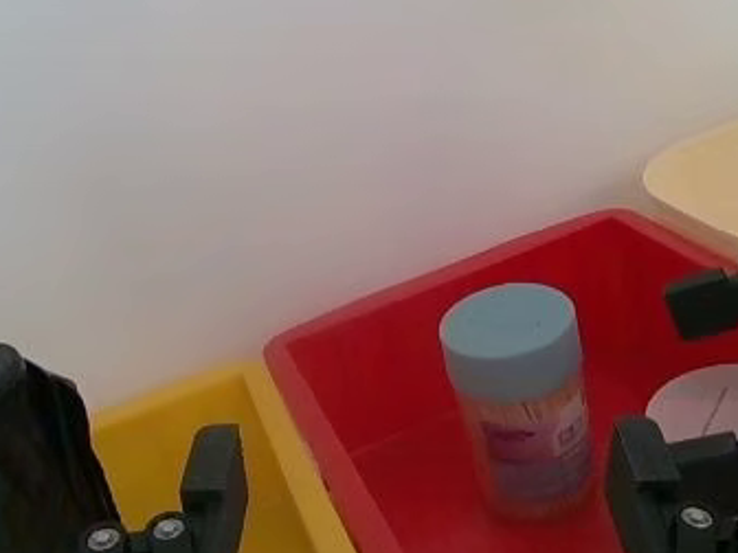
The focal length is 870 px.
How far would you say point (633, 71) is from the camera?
1.431 feet

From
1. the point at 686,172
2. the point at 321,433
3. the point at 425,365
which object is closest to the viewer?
the point at 321,433

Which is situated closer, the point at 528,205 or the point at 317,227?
the point at 317,227

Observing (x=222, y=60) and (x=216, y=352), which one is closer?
(x=222, y=60)

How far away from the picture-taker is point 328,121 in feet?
1.26

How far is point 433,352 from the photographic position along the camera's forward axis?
1.280 feet

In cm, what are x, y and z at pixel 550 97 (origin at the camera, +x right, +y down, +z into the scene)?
(8.8, -8.6, 42.3)

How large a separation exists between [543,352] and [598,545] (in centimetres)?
7.9

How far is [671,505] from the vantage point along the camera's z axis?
0.14m

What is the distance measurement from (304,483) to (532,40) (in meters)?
0.24

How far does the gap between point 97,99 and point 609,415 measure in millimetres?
248

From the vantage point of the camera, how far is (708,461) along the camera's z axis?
0.17 meters

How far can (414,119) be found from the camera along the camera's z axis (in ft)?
1.31

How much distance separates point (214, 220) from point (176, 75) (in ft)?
0.20

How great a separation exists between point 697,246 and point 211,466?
0.850ft

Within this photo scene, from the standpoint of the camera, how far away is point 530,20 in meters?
0.41

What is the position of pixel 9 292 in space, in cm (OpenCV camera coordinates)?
(-14.6, 0.7, 35.7)

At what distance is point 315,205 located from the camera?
393mm

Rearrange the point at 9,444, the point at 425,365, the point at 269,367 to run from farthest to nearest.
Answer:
1. the point at 425,365
2. the point at 269,367
3. the point at 9,444

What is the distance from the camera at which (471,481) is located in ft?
1.16

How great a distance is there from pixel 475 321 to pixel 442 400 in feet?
0.30

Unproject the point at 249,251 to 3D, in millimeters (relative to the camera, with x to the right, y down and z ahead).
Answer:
(-53, -11, 388)

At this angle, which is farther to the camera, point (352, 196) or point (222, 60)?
point (352, 196)
